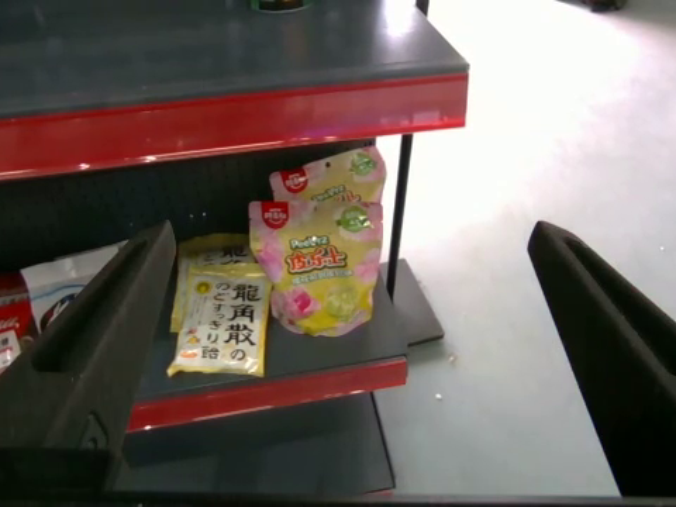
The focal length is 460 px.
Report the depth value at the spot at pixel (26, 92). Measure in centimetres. 31.8 centimetres
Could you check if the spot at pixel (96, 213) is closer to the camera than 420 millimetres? No
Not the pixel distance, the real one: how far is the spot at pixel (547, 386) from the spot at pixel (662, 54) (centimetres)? 214.3 centimetres
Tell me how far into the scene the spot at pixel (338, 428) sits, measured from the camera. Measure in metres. 1.013 metres
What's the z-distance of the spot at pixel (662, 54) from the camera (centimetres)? 248.9 centimetres
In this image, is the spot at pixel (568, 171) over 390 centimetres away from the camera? No
